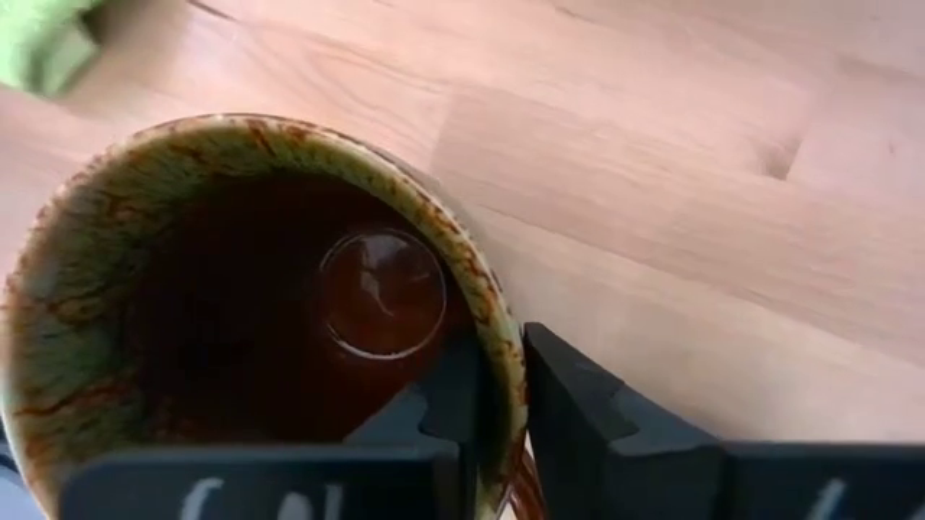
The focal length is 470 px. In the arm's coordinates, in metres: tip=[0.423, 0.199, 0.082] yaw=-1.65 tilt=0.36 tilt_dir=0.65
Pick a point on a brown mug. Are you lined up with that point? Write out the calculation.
Brown mug: pixel (188, 221)
Spot straight below the gripper: (539, 284)
Gap right in the image ≈ -0.074 m
Gap up in the image ≈ 0.026 m
Image right, in the arm's axes = (cos(yaw), sin(yaw)) = (cos(-1.65), sin(-1.65)) = (-0.079, -0.997)
Image up, in the arm's axes = (-sin(yaw), cos(yaw)) = (0.997, -0.079)
Move = gap right × image right + gap up × image up = -0.074 × (-0.079, -0.997) + 0.026 × (0.997, -0.079) = (0.032, 0.072) m
Target = tip + move = (0.423, 0.199) + (0.032, 0.072) = (0.455, 0.271) m
Length of the move = √(0.032² + 0.072²) = 0.079 m
Lined up (within 0.02 m)? 0.079 ≥ 0.02, so no
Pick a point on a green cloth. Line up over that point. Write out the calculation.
Green cloth: pixel (46, 42)
Spot straight below the gripper: (539, 284)
Gap right in the image ≈ -0.208 m
Gap up in the image ≈ 0.101 m
Image right, in the arm's axes = (cos(yaw), sin(yaw)) = (cos(-1.65), sin(-1.65)) = (-0.079, -0.997)
Image up, in the arm's axes = (-sin(yaw), cos(yaw)) = (0.997, -0.079)
Move = gap right × image right + gap up × image up = -0.208 × (-0.079, -0.997) + 0.101 × (0.997, -0.079) = (0.117, 0.199) m
Target = tip + move = (0.423, 0.199) + (0.117, 0.199) = (0.540, 0.398) m
Length of the move = √(0.117² + 0.199²) = 0.231 m
Already lined up (within 0.02 m)? 0.231 ≥ 0.02, so no
